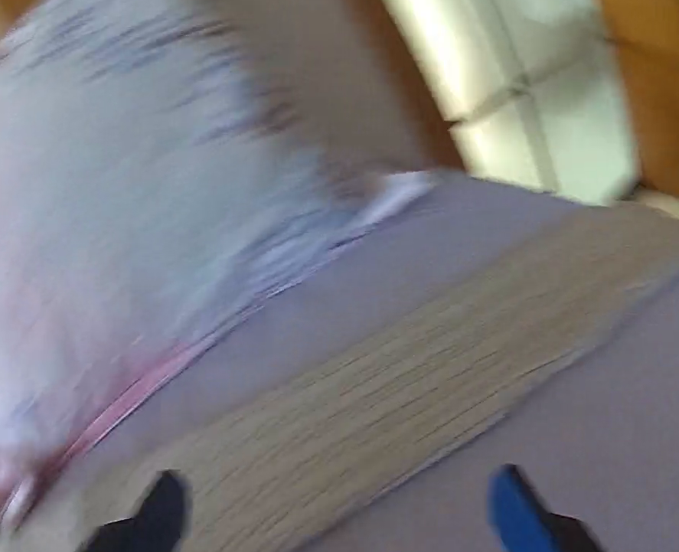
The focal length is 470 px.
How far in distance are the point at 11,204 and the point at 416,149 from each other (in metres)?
0.418

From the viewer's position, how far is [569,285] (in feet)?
0.769

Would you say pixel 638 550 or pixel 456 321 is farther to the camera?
pixel 456 321

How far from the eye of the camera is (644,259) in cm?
21.9

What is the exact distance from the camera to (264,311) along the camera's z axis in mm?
375

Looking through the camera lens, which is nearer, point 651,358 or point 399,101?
point 651,358

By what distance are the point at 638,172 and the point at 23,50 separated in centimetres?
153.3

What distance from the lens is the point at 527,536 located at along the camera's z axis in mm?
82

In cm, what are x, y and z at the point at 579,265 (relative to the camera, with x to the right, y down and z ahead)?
(13.4, -1.0, 24.2)

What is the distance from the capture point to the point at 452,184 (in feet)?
1.280

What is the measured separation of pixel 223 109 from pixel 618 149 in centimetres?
131.3

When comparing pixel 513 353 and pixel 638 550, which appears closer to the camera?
pixel 638 550

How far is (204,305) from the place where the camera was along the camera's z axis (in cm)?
34.3

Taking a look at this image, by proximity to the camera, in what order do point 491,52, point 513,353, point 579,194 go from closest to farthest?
point 513,353, point 491,52, point 579,194

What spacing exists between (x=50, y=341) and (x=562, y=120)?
3.987 feet

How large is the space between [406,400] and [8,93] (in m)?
0.354

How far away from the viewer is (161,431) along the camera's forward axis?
32.1 centimetres

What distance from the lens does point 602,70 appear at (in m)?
1.105

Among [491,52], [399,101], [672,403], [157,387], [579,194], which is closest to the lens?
[672,403]

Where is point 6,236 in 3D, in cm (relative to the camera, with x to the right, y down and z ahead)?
(-23.5, -3.8, 27.6)

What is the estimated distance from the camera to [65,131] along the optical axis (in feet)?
0.915

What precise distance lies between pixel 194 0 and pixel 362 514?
365mm

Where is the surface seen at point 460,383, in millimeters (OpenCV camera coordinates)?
(59, 51, 220)
